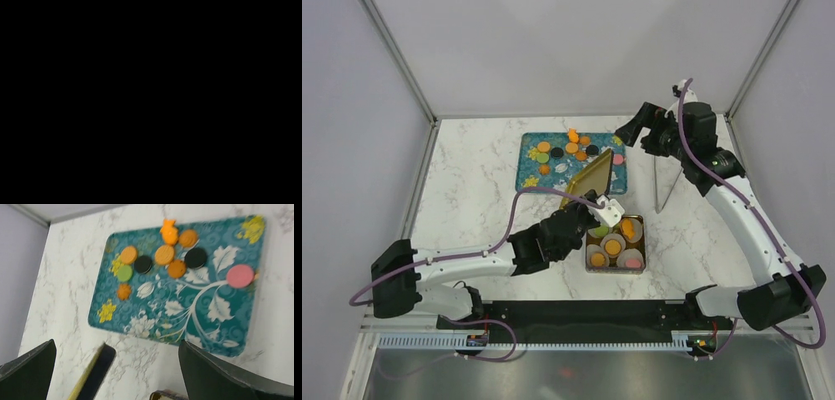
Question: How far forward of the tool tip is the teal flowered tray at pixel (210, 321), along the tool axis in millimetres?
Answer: 181

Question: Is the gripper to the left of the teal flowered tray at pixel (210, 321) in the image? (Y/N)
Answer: Y

